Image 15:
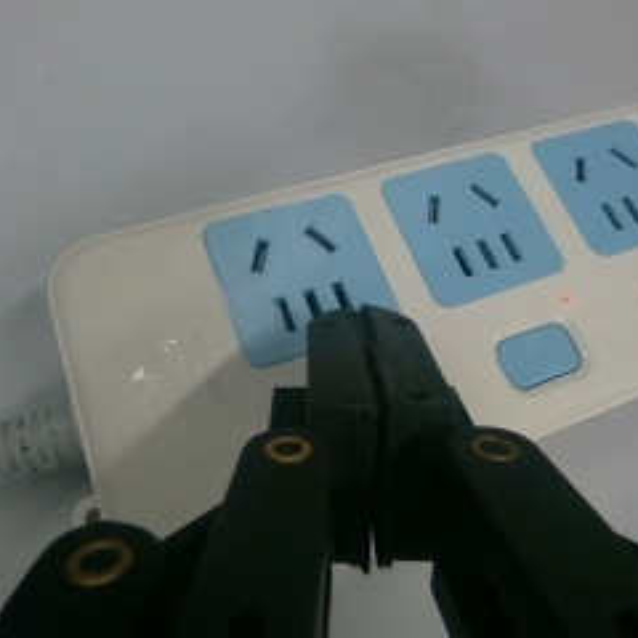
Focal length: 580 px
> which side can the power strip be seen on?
right
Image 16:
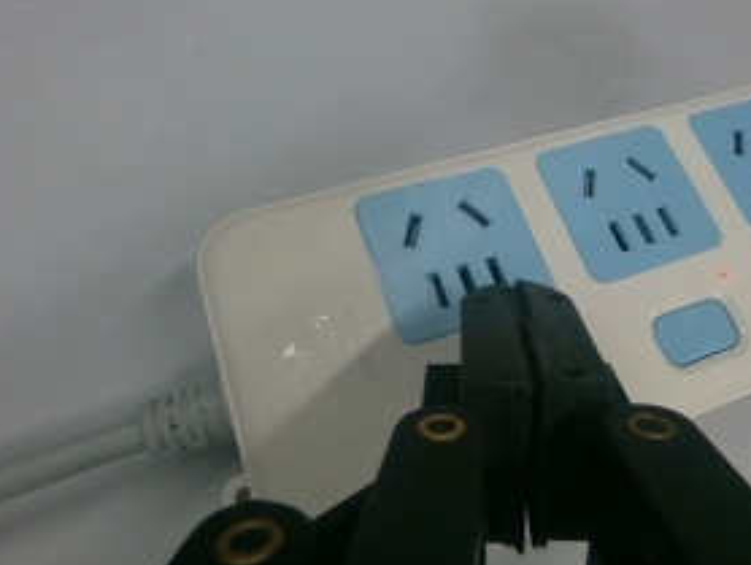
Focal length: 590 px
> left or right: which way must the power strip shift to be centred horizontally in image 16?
left
